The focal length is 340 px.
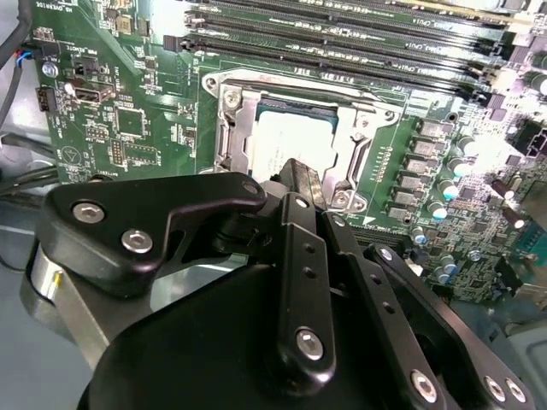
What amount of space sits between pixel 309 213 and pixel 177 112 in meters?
0.109

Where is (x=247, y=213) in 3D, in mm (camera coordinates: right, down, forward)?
(-8, 4, 111)

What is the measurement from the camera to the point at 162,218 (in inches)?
3.30

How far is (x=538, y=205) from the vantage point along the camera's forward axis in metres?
0.185

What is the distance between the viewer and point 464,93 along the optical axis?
0.535ft

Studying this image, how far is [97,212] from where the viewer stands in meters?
0.076

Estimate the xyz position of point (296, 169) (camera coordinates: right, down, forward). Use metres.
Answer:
(0.011, -0.015, 0.154)

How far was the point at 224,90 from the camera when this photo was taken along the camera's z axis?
175 millimetres

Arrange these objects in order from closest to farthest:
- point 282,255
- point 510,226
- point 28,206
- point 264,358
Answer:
1. point 264,358
2. point 282,255
3. point 510,226
4. point 28,206

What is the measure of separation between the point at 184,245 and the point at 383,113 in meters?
0.128

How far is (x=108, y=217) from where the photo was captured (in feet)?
0.249

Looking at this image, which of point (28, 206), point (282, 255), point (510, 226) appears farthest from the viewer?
point (28, 206)

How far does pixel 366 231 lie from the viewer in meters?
0.217

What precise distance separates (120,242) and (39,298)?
2.8 centimetres

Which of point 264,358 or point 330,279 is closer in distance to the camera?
point 264,358

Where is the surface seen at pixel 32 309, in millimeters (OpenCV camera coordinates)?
(-59, 26, 82)

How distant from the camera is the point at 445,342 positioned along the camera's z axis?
0.095m

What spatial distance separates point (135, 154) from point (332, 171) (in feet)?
0.387

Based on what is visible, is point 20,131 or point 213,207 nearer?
point 213,207

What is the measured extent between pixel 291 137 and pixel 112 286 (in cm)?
13.0

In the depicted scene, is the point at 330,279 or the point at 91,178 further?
the point at 91,178

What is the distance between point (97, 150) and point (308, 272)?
0.569 feet

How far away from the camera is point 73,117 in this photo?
0.196 m
